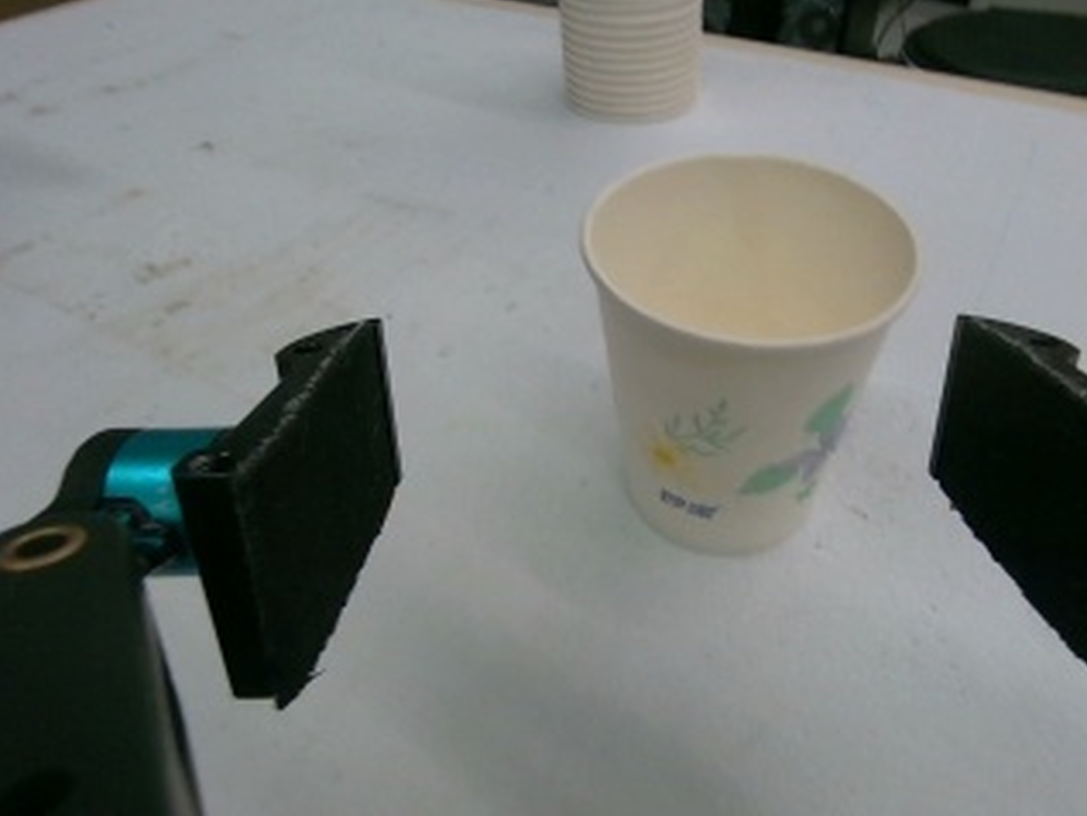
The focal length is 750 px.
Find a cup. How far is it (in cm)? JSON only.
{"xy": [749, 258], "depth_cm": 19.5}
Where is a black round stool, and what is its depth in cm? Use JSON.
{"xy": [1047, 53], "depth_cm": 99.7}
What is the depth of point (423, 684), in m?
0.172
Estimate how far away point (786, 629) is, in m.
0.179
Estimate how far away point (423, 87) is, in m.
0.425
